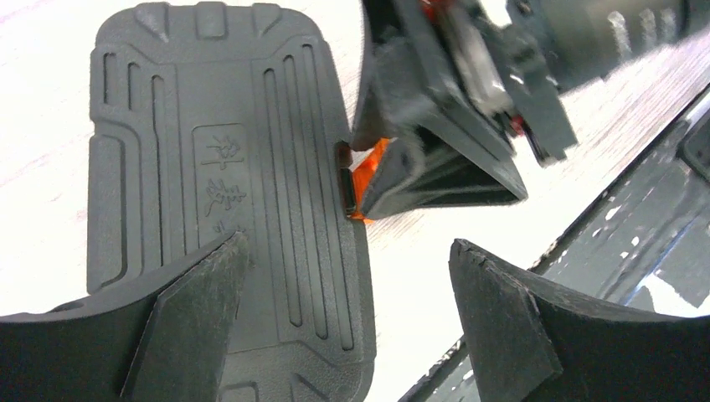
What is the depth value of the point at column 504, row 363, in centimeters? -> I'd estimate 9.6 cm.
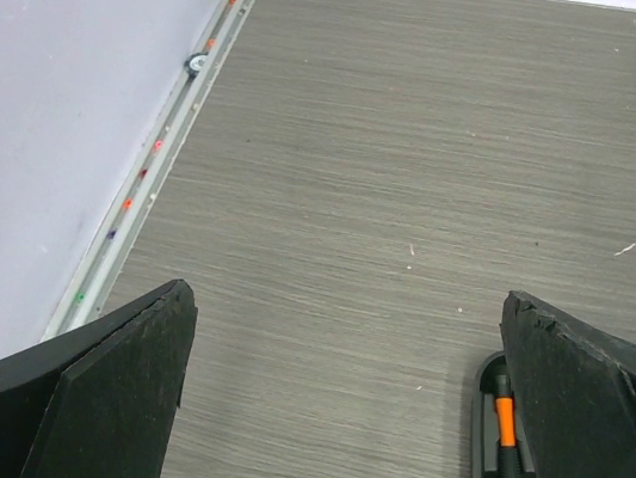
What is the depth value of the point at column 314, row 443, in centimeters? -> I'd estimate 37.6 cm.
